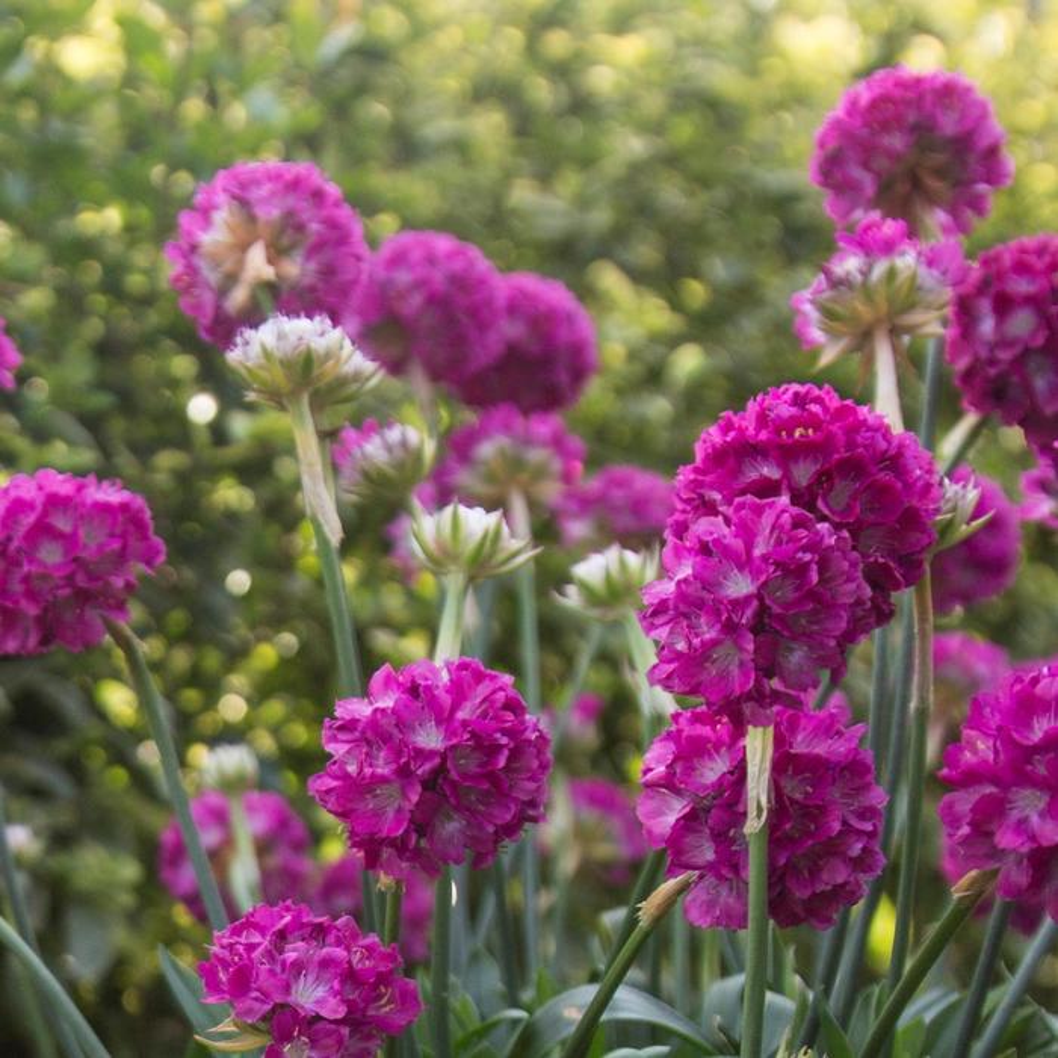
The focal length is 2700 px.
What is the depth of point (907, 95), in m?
0.551
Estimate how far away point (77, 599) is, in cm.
48.8
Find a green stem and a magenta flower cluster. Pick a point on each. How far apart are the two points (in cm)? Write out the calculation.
Green stem: at (170, 770), depth ≈ 48.5 cm
Magenta flower cluster: at (798, 816), depth ≈ 41.6 cm
Offset across the image ≈ 10.6 cm
Depth offset = 48.5 - 41.6 = 6.9 cm
Total distance = √(offset across the image² + depth offset²) = √(10.6² + 6.9²) = 12.6 cm
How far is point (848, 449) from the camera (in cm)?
39.8
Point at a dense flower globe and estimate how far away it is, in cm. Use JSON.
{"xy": [822, 479], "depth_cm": 39.8}
